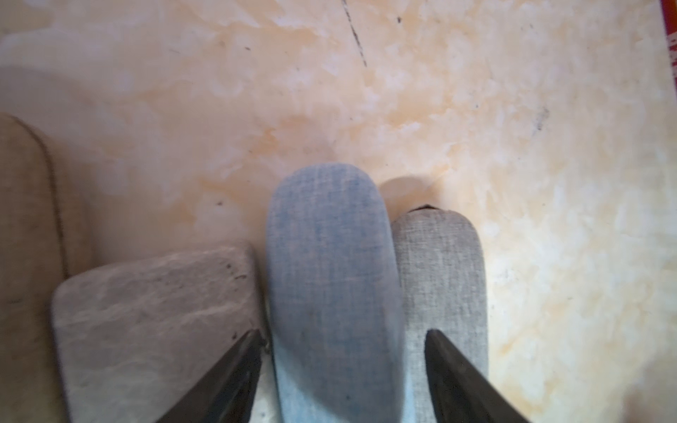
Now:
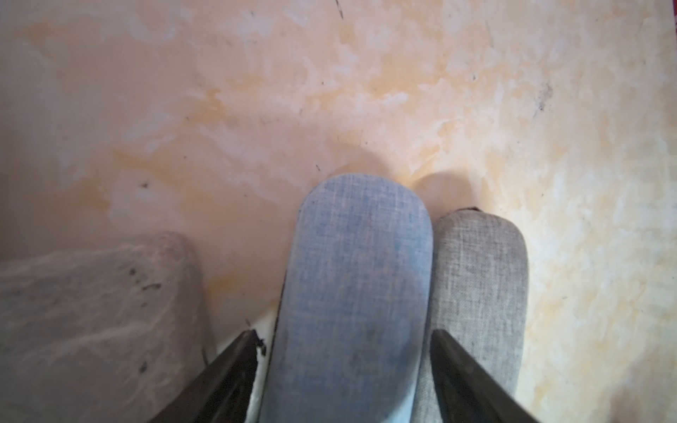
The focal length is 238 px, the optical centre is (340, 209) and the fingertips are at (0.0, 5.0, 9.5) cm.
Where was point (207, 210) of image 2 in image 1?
[265, 221]
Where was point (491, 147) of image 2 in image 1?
[494, 164]
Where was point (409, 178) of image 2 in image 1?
[422, 193]
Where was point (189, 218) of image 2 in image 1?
[251, 227]
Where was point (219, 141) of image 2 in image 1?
[273, 168]
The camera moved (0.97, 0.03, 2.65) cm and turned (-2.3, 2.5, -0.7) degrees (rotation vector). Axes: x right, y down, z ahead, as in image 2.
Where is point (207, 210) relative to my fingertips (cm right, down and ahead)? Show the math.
Match in image 1: (265, 221)
Lens distortion: small
With the camera's turn undone = (265, 221) rotated by (2.3, -2.5, 0.7) degrees = (253, 211)
Parallax in x = 253 - 207 = 46 px
Pixels from centre = 253 - 340 = -87 px
Depth = (focal length * move right - pixels from centre * move ahead) / parallax = (238 * 0.97 - (-87) * 2.65) / 46 = (230.86 - (-230.55)) / 46 = 461.41 / 46 = 10.0 cm
Right of the camera = (x - centre x) * depth / focal length = (207 - 340) * 10.0 / 238 = -5.6 cm
Down from the camera = (y - centre y) * depth / focal length = (210 - 209) * 10.0 / 238 = 0.0 cm
From the fingertips = (right, down, depth) - fingertips = (-5.6, 0.0, 10.0) - (0.0, 5.0, 9.5) = (-5.6, -5.0, 0.5) cm
Would closing now pinch that exact spot? no
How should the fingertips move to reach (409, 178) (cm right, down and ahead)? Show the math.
Match in image 1: (422, 193)
Lens distortion: small
With the camera's turn undone = (422, 193) rotated by (2.3, -2.5, 0.7) degrees = (411, 185)
Parallax in y = 185 - 178 = 7 px, too small to triangulate
Estimated depth ≈ 13.4 cm
Right of the camera = (x - centre x) * depth / focal length = (409 - 340) * 13.4 / 238 = 3.9 cm
Down from the camera = (y - centre y) * depth / focal length = (178 - 209) * 13.4 / 238 = -1.7 cm
From the fingertips = (right, down, depth) - fingertips = (3.9, -1.7, 13.4) - (0.0, 5.0, 9.5) = (3.9, -6.7, 3.9) cm
Would closing now pinch that exact spot? no
